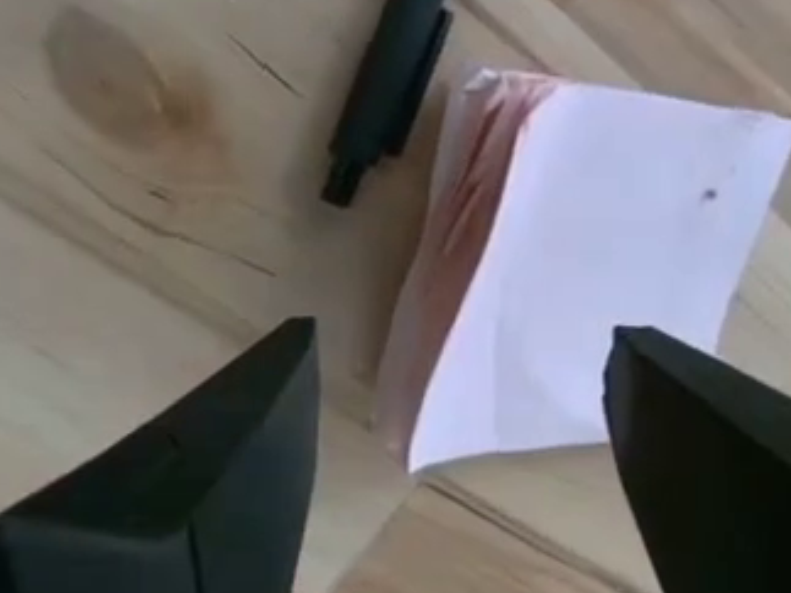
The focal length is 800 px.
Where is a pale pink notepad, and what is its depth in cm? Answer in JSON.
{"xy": [603, 185], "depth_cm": 14.7}
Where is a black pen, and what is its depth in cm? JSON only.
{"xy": [412, 25], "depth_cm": 14.6}
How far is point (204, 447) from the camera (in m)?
0.068
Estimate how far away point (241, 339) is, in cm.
16.1
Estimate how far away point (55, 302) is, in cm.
15.2
